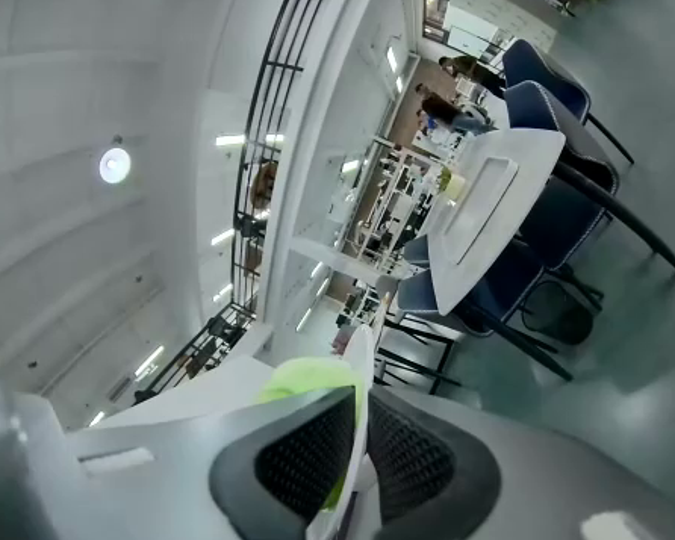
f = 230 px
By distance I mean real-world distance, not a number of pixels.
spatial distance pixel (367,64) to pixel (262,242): 13 feet.
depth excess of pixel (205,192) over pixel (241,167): 2 feet.
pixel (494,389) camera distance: 4 feet.
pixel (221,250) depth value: 19 feet.
